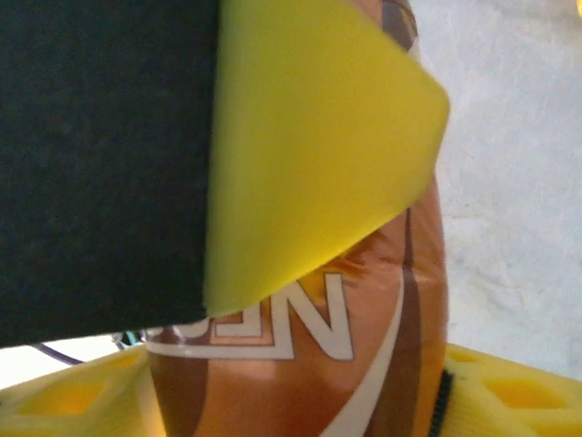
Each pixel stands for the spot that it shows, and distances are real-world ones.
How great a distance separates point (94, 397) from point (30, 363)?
0.513 meters

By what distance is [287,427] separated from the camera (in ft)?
0.207

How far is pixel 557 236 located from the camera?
0.788 ft

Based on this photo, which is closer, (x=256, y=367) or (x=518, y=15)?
(x=256, y=367)

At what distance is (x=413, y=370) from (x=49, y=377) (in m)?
0.069

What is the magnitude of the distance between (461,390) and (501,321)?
219 mm

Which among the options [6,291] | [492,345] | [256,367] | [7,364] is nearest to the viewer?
[6,291]

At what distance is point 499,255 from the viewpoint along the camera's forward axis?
0.256 m

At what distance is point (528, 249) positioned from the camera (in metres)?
0.248

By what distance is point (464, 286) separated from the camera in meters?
0.266

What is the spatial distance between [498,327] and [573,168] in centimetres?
11.5

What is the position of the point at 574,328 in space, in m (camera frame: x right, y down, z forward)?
(0.175, 0.068, 0.229)

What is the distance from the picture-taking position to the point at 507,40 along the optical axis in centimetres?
26.9

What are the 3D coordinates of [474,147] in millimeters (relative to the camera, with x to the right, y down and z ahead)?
(135, -52, 273)

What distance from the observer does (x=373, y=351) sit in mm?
63

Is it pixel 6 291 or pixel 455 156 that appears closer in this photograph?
pixel 6 291

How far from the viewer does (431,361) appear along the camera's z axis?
0.069 metres
